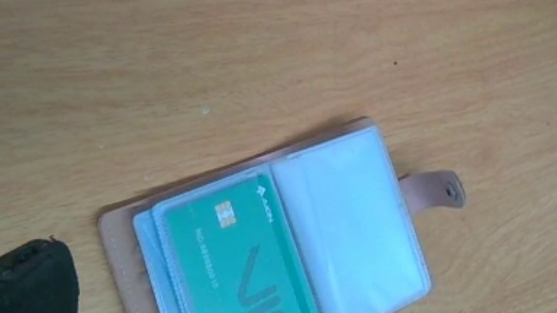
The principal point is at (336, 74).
Roughly where is the teal-green card relative to the camera, in centimeters? Use x right, y down, z forward for the axes and give x, y, z.
(-4.3, 9.9, 25.9)
